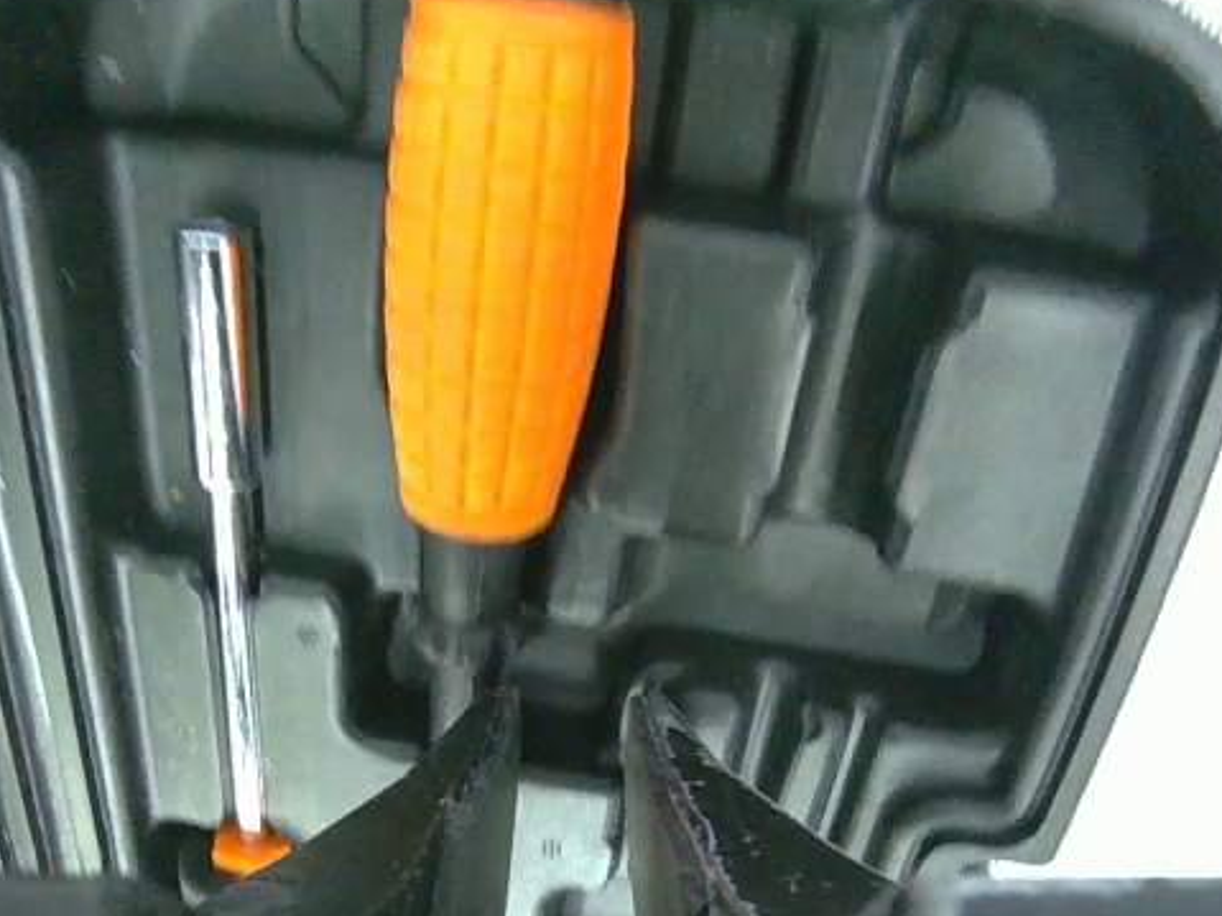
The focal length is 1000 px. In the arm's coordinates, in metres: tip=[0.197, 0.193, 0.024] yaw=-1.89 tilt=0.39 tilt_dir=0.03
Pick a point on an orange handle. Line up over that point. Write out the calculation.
Orange handle: at (519, 77)
Where the gripper would land: (584, 657)
Offset right in the picture: about -0.005 m
Offset up in the picture: about 0.084 m
Picture right, in the arm's axes = (cos(yaw), sin(yaw)) = (cos(-1.89), sin(-1.89)) = (-0.314, -0.949)
Picture up, in the arm's axes = (-sin(yaw), cos(yaw)) = (0.949, -0.314)
Move = offset right * picture right + offset up * picture up = -0.005 * (-0.314, -0.949) + 0.084 * (0.949, -0.314) = (0.081, -0.022) m
Goal = tip + move = (0.197, 0.193) + (0.081, -0.022) = (0.278, 0.171) m
Length of the move = sqrt(0.081^2 + (-0.022)^2) = 0.084 m
Lined up before the move (within 0.02 m)? 0.084 >= 0.02, so no
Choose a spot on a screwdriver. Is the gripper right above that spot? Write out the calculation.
Screwdriver: at (223, 368)
Where the gripper would land: (584, 657)
Offset right in the picture: about -0.046 m
Offset up in the picture: about 0.050 m
Picture right, in the arm's axes = (cos(yaw), sin(yaw)) = (cos(-1.89), sin(-1.89)) = (-0.314, -0.949)
Picture up, in the arm's axes = (-sin(yaw), cos(yaw)) = (0.949, -0.314)
Move = offset right * picture right + offset up * picture up = -0.046 * (-0.314, -0.949) + 0.050 * (0.949, -0.314) = (0.062, 0.028) m
Goal = tip + move = (0.197, 0.193) + (0.062, 0.028) = (0.259, 0.221) m
Length of the move = sqrt(0.062^2 + 0.028^2) = 0.068 m
Lined up (within 0.02 m)? 0.068 >= 0.02, so no
